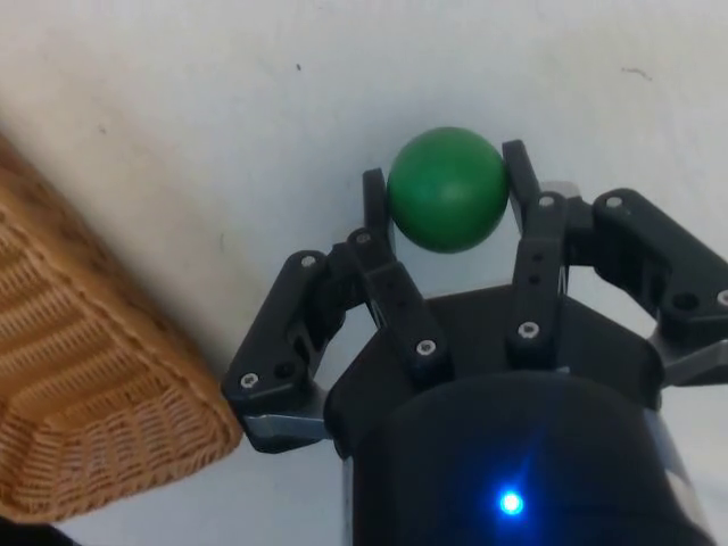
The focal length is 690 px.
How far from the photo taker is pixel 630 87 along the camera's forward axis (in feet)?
1.068

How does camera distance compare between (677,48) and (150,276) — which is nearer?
(677,48)

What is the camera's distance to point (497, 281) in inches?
15.86

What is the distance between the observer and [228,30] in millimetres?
313

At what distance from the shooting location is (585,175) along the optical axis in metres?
0.357

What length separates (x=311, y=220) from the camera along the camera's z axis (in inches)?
14.92

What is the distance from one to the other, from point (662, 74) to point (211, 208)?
0.234 metres

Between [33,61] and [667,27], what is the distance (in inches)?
11.35

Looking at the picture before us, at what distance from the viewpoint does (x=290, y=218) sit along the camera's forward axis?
0.379 meters

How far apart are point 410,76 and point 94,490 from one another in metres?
0.329

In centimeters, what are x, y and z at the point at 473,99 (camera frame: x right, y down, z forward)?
(5.1, -8.9, 33.1)

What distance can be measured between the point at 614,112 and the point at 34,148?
0.289 m

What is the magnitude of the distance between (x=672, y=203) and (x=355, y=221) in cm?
16.7

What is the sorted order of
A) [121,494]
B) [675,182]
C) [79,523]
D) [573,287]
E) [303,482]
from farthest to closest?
1. [79,523]
2. [303,482]
3. [121,494]
4. [573,287]
5. [675,182]

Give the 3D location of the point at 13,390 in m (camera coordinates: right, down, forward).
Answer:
(-0.229, 0.068, 0.452)

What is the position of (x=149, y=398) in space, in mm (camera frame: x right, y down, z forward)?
(-142, 75, 456)

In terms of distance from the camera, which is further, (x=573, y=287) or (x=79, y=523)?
(x=79, y=523)

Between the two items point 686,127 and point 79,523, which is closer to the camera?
point 686,127

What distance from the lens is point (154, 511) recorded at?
573 mm

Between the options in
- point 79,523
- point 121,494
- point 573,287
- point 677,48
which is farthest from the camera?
point 79,523

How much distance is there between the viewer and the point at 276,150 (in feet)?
1.154

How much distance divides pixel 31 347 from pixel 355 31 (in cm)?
27.5

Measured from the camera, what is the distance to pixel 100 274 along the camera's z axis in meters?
0.360
